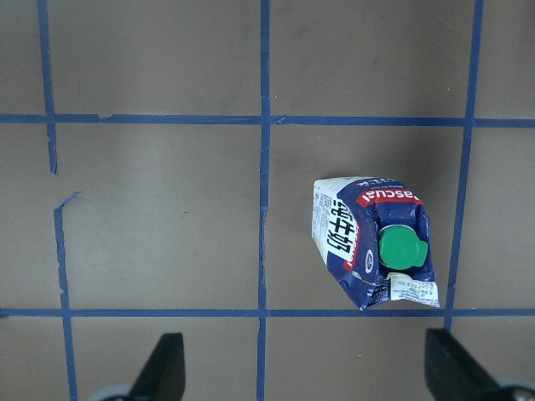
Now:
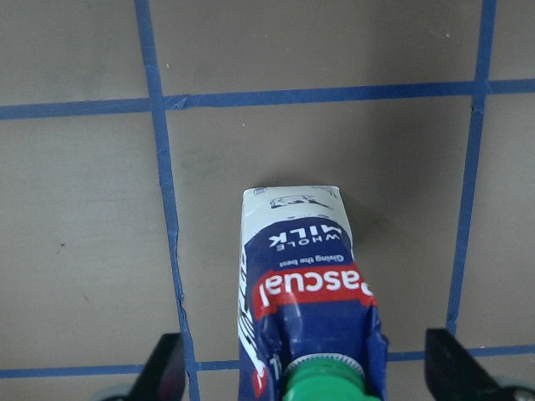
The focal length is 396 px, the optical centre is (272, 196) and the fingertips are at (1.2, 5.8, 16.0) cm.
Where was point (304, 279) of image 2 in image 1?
[385, 192]
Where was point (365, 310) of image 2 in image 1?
[416, 206]
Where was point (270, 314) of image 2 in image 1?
[370, 205]
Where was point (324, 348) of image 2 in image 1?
[397, 222]
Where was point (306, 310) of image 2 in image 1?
[388, 204]
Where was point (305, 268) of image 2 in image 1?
[385, 189]
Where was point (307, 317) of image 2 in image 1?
[388, 208]
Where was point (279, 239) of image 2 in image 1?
[363, 183]
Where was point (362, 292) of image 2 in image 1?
[414, 199]
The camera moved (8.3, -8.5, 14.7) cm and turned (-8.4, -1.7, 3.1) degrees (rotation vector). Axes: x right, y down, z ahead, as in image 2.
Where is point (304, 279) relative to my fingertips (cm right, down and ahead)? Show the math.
In image 1: (385, 192)
Lens distortion: small
Corrected for the turn = (385, 192) rotated by (8.4, 1.7, -3.1) degrees = (397, 127)
Disparity in y = 127 - 279 = -152 px
Pixels from centre = 127 - 196 = -69 px
Depth = (focal length × move down - pixels from centre × move ahead) / disparity = (396 × (-8.5) - (-69) × 14.7) / (-152) = (-3366 - (-1014.3)) / (-152) = -2351.7 / (-152) = 15.5 cm
Right of the camera = (x - centre x) × depth / focal length = (304 - 272) × 15.5 / 396 = 1.3 cm
Down from the camera = (y - centre y) × depth / focal length = (279 - 196) × 15.5 / 396 = 3.2 cm
Offset = (right, down, depth) - fingertips = (1.3, 3.2, 15.5) - (1.2, 5.8, 16.0) = (0.1, -2.6, -0.5) cm
Between the fingers? no
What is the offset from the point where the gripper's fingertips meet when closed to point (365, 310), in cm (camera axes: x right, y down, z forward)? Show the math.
In image 1: (416, 206)
Lens distortion: small
Corrected for the turn = (416, 206) rotated by (8.4, 1.7, -3.1) degrees = (430, 139)
Disparity in y = 139 - 310 = -171 px
Pixels from centre = 139 - 196 = -57 px
Depth = (focal length × move down - pixels from centre × move ahead) / disparity = (396 × (-8.5) - (-57) × 14.7) / (-171) = (-3366 - (-837.9)) / (-171) = -2528.1 / (-171) = 14.8 cm
Right of the camera = (x - centre x) × depth / focal length = (365 - 272) × 14.8 / 396 = 3.5 cm
Down from the camera = (y - centre y) × depth / focal length = (310 - 196) × 14.8 / 396 = 4.3 cm
Offset = (right, down, depth) - fingertips = (3.5, 4.3, 14.8) - (1.2, 5.8, 16.0) = (2.3, -1.5, -1.2) cm
Between the fingers? maybe
